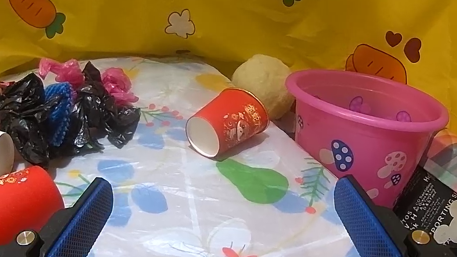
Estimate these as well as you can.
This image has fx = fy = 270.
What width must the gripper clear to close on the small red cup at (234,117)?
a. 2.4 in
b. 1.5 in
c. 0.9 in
a
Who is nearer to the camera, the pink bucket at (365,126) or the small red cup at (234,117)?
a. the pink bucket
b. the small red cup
a
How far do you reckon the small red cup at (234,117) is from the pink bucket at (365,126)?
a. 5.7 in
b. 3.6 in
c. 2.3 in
a
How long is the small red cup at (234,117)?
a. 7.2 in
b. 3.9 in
b
